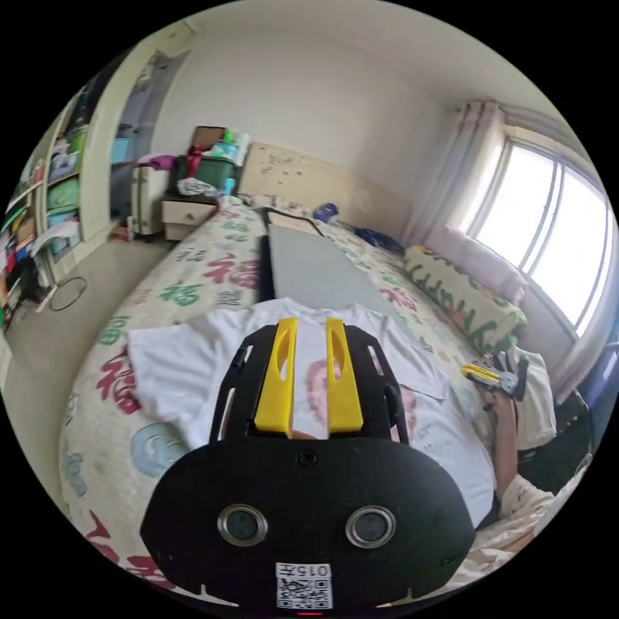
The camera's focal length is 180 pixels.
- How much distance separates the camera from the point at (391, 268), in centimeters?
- approx. 172.4 cm
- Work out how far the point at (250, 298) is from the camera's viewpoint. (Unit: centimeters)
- approx. 63.7 cm
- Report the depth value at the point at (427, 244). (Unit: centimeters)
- approx. 178.9 cm
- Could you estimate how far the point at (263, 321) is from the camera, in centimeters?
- approx. 54.8 cm
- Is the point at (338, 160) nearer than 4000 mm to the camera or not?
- yep
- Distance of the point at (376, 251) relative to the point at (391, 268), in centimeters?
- approx. 51.1 cm
